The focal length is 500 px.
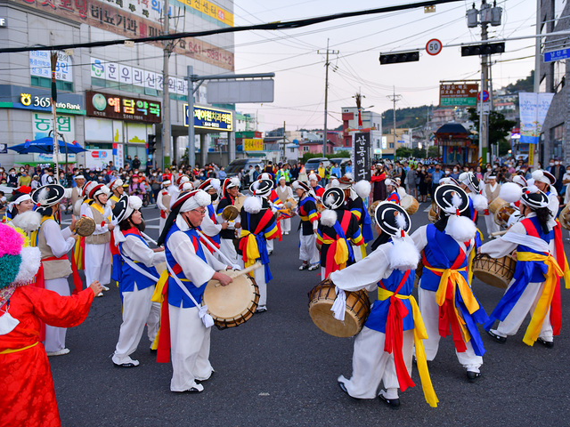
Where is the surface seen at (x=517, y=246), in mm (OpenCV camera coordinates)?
(2557, 368, 5475)

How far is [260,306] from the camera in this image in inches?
274

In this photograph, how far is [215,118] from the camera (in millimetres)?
41065

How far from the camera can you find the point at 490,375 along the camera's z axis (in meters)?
4.78

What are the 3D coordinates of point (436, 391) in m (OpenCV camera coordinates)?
(1.37, 1.61, 4.49)

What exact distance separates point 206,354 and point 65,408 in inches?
49.4

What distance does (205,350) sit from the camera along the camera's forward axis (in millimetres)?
4681

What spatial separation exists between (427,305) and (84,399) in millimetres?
3287

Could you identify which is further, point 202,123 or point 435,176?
point 202,123

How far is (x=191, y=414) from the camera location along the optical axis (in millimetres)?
4165

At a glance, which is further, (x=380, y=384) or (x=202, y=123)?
(x=202, y=123)

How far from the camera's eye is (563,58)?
14.2m

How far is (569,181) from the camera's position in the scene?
11.0m

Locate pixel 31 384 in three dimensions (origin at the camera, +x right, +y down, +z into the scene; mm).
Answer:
(-1590, 1076, 3169)

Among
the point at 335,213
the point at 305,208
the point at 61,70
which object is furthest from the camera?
the point at 61,70

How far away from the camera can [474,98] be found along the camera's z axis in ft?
89.6

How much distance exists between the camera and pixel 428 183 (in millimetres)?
21668

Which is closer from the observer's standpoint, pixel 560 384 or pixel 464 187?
pixel 560 384

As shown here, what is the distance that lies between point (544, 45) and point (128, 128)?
968 inches

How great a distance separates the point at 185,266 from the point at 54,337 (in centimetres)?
231

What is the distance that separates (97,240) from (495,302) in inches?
240

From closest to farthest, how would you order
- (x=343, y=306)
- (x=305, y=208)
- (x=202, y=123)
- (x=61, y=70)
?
(x=343, y=306) < (x=305, y=208) < (x=61, y=70) < (x=202, y=123)

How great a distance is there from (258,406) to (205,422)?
0.49 meters
